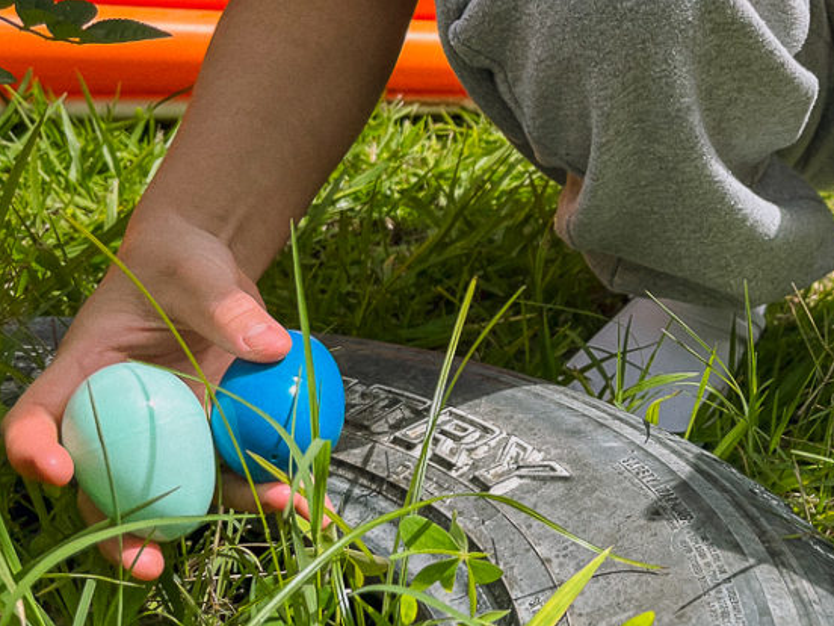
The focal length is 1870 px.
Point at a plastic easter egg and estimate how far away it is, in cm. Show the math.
Location: (141, 446)
Edges: (98, 371), (189, 531)
Apparent span = √((189 - 98)² + (531 - 371)²) = 184 px
Real span ≈ 5.8 cm
Distance from the camera = focal length · real span / apparent span = 1870 · 5.8 / 184 = 58.9 cm
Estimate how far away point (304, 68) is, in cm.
69.8
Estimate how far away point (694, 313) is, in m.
0.802
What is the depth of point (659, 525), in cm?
59.8
